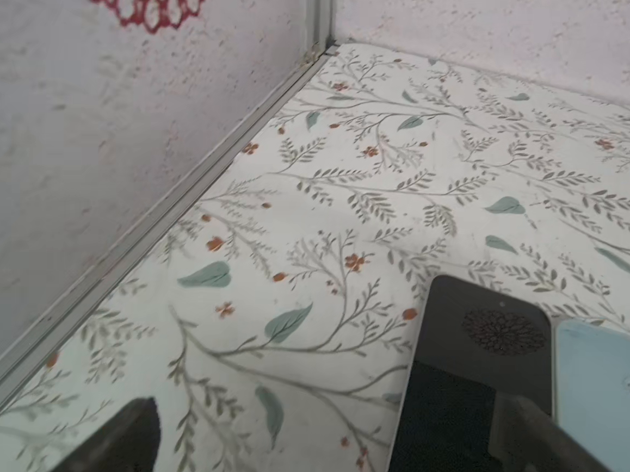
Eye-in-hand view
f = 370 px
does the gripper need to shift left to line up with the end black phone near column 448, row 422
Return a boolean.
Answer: False
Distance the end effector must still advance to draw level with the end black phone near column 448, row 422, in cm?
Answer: 5.1
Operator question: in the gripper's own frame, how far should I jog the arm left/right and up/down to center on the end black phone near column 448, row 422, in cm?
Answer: right: 5.5 / down: 7.7
